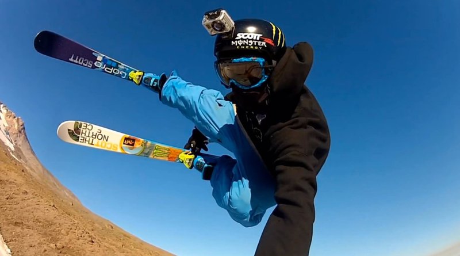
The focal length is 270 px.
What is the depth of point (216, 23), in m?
0.696
